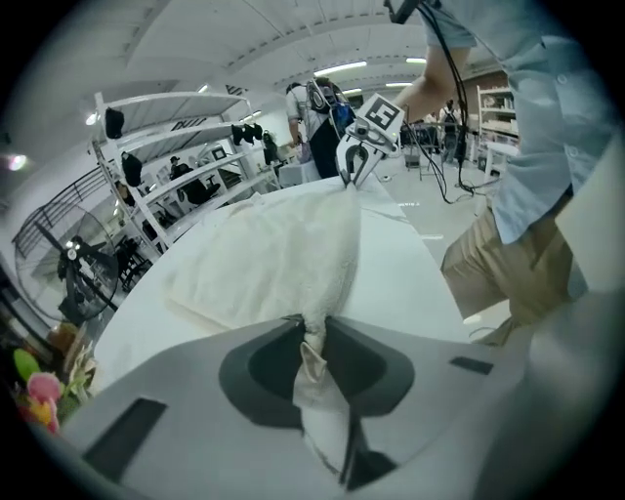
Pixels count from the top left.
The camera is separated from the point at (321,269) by 150 millimetres.
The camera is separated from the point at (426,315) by 95 millimetres.
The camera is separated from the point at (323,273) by 146 millimetres.
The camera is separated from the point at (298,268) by 157 millimetres.
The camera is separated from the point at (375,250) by 167 millimetres.
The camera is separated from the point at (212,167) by 1247 millimetres.
